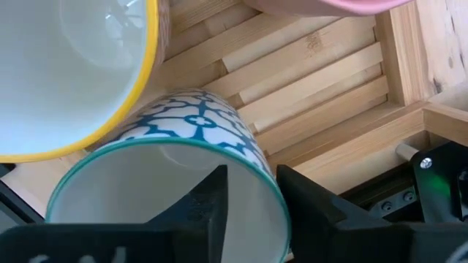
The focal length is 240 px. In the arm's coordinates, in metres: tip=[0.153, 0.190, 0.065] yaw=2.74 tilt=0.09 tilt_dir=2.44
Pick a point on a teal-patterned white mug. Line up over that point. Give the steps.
Teal-patterned white mug: at (183, 139)
Where the gripper would land: (237, 117)
Offset right in the image ≈ -0.028 m
Offset up in the image ≈ 0.030 m, after correcting for the viewing angle (in raw pixels, the point is below the landing spot)
Image right, in the arm's axes = (cos(yaw), sin(yaw)) = (cos(2.74), sin(2.74)) = (-0.920, 0.391)
Image up, in the arm's axes = (-sin(yaw), cos(yaw)) = (-0.391, -0.920)
Move = offset right × image right + offset up × image up = -0.028 × (-0.920, 0.391) + 0.030 × (-0.391, -0.920) = (0.014, -0.039) m
Target = tip + move = (0.153, 0.190) + (0.014, -0.039) = (0.167, 0.151) m
Length of the move = √(0.014² + (-0.039)²) = 0.041 m
Lined up before moving (within 0.02 m)? 0.041 ≥ 0.02, so no
